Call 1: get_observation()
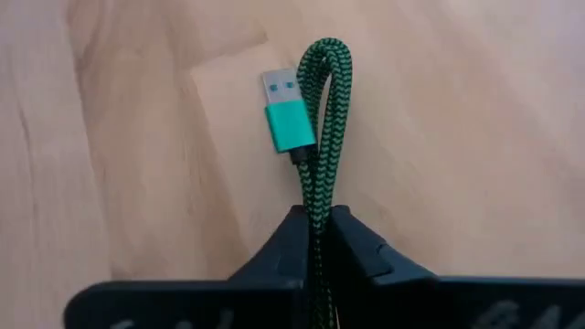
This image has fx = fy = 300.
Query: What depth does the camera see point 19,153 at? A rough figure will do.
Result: 13 cm
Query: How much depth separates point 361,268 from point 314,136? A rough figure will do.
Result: 4 cm
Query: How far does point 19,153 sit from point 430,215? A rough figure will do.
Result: 18 cm
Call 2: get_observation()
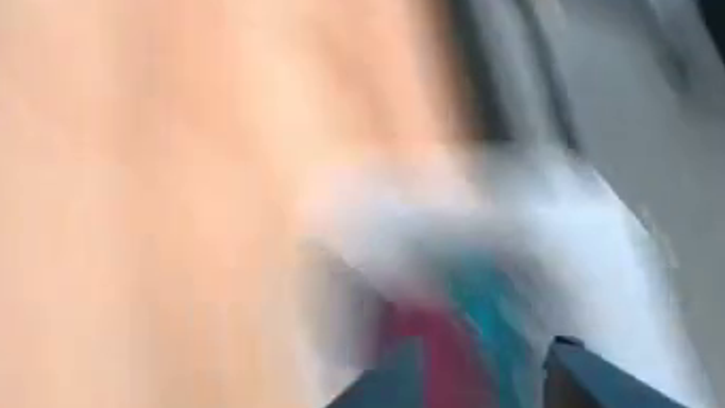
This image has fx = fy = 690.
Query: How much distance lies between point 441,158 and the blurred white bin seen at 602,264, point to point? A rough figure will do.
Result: 11 cm
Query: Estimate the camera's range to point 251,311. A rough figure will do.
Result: 28 cm
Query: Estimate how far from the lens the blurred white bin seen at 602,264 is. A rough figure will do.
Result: 27 cm
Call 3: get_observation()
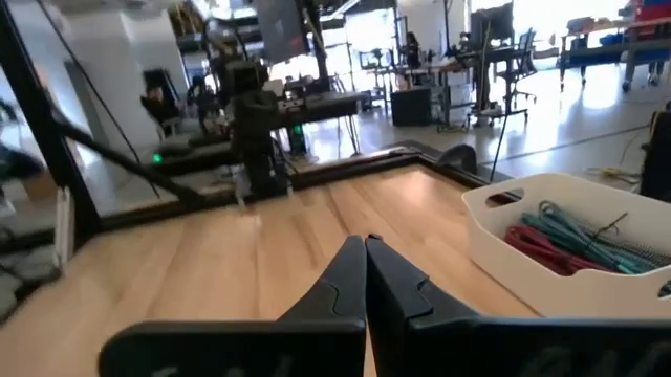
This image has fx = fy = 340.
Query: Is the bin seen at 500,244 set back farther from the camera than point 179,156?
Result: no
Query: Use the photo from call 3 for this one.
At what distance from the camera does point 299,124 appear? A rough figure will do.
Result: 110 cm
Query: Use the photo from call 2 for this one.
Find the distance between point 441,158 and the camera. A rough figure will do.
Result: 35 cm
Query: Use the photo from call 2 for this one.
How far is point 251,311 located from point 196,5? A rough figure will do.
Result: 14 cm
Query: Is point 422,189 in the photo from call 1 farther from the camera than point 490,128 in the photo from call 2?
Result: no
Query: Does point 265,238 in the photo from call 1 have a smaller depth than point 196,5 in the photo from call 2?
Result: yes
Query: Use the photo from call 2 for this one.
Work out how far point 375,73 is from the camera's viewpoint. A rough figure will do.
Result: 35 cm
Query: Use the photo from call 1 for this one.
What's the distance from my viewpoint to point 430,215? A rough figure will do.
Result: 12 cm
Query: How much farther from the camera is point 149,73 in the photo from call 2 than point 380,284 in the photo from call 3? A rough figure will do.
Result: 21 cm
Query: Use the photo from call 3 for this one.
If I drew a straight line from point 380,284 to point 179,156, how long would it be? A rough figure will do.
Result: 107 cm
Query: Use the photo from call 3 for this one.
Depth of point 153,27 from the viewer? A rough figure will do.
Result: 436 cm
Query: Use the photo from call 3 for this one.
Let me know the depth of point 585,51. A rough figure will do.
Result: 453 cm
